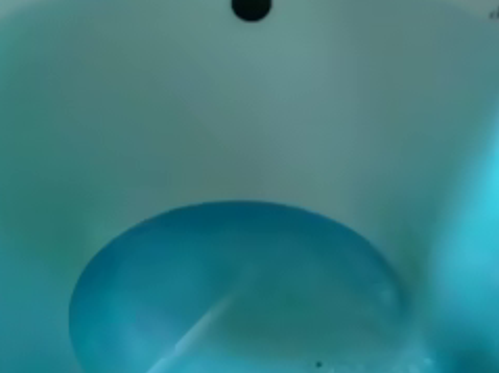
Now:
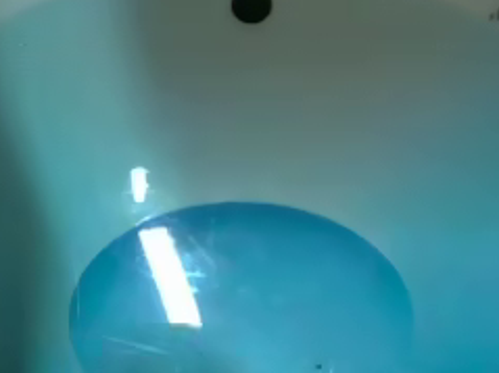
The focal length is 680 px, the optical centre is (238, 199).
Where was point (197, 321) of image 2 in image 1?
moved
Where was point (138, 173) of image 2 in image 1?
moved
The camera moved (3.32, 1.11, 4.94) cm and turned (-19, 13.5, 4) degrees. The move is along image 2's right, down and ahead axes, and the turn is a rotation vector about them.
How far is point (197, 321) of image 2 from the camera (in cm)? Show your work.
Same point in image 1: it moved, so can't triangulate
Estimated depth ≈ 7.9 cm
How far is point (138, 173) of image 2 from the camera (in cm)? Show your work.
Same point in image 1: it moved, so can't triangulate
Estimated depth ≈ 7.0 cm
